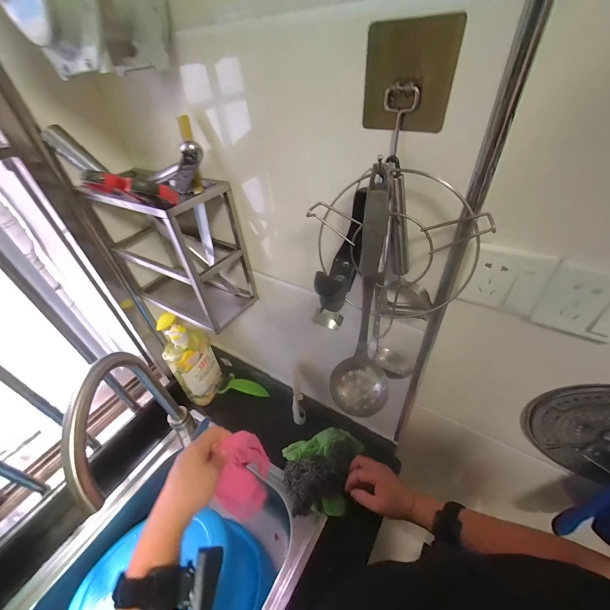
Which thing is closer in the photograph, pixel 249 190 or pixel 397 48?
pixel 397 48

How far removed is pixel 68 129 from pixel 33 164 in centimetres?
7.0

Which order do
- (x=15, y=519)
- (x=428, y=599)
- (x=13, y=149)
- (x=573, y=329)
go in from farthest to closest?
1. (x=15, y=519)
2. (x=428, y=599)
3. (x=13, y=149)
4. (x=573, y=329)

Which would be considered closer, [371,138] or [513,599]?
[371,138]

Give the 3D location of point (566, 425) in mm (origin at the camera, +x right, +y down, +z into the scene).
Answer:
(398, 184, 439)

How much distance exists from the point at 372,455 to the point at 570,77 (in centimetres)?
63.1

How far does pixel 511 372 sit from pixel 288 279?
38.8 centimetres

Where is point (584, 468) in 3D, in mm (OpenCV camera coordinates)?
(454, 265, 468)

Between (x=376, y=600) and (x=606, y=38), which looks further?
(x=376, y=600)

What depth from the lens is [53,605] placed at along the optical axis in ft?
1.620

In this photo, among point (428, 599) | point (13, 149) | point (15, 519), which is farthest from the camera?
point (15, 519)

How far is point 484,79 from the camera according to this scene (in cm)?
20.2

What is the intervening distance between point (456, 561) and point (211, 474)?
1.315 feet

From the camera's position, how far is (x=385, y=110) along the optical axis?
239 mm

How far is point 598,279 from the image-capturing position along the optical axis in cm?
29.8

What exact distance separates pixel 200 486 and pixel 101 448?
1.375 feet

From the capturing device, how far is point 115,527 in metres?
0.609

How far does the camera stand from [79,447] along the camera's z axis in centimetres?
33.8

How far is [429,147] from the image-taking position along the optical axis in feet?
0.787

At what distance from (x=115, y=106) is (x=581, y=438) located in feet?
2.866

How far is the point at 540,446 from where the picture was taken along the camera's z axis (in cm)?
49.2

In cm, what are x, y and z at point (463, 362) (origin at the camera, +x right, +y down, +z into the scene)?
(28.0, 10.2, 51.0)

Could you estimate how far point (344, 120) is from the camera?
335 millimetres
